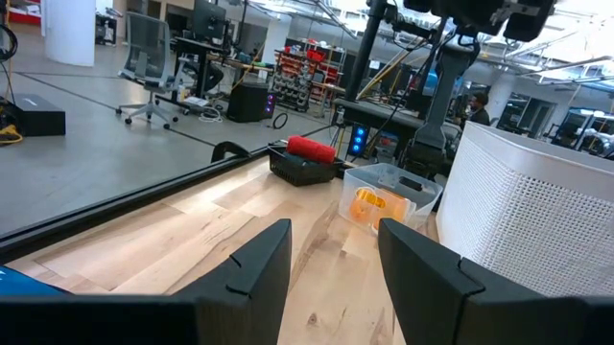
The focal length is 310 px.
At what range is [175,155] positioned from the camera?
2883 millimetres

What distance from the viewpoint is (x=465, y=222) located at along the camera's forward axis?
42.0 cm

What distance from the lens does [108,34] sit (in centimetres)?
580.9

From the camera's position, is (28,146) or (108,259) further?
(28,146)

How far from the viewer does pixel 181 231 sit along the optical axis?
1.306ft

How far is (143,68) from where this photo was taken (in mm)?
3373

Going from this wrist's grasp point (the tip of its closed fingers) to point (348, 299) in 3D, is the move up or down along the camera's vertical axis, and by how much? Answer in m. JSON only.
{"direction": "down", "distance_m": 0.125}

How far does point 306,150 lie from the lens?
68.0 centimetres

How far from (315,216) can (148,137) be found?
3132mm

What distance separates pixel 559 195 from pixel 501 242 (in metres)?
0.079

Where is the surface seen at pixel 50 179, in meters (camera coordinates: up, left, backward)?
(-0.027, 1.683, -1.993)

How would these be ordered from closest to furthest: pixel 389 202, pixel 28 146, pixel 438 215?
1. pixel 389 202
2. pixel 438 215
3. pixel 28 146

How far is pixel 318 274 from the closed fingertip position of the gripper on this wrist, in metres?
0.298

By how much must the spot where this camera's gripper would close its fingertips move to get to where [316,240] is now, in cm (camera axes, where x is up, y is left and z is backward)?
(-7.8, 0.1, -35.9)

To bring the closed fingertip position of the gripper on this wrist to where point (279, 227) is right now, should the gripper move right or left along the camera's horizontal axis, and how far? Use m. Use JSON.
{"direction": "left", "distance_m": 0.019}

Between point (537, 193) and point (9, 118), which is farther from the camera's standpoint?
point (9, 118)

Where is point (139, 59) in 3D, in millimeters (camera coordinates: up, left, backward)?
(1257, 1849, -3345)

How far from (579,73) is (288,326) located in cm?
600.2

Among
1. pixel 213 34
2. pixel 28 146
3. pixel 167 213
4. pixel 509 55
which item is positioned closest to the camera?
pixel 167 213

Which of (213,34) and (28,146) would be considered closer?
(28,146)

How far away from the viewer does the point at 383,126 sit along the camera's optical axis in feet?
3.745

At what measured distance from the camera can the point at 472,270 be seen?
0.068m

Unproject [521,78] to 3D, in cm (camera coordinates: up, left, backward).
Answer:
(150.2, -326.0, -473.9)

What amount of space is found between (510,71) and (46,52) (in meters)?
7.042

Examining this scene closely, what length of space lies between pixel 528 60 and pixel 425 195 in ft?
17.568

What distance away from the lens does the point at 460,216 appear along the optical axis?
17.88 inches
